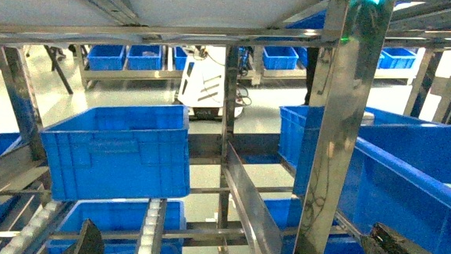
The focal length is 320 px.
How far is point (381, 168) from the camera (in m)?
0.512
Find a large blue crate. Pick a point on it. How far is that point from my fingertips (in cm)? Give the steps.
Where the fingertips would meet: at (235, 240), depth: about 10.0 cm
Large blue crate: at (126, 151), depth: about 68.4 cm
Ahead = object depth - fingertip depth = 68.4 - 10.0 = 58.4 cm
Right of the fingertips: about -18.6 cm
Down from the fingertips: about -6.0 cm
Straight-line distance = sqrt(ahead^2 + right^2 + down^2) = sqrt(58.4^2 + (-18.6)^2 + (-6.0)^2) = 61.6 cm
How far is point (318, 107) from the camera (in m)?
0.292
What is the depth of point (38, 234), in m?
0.621
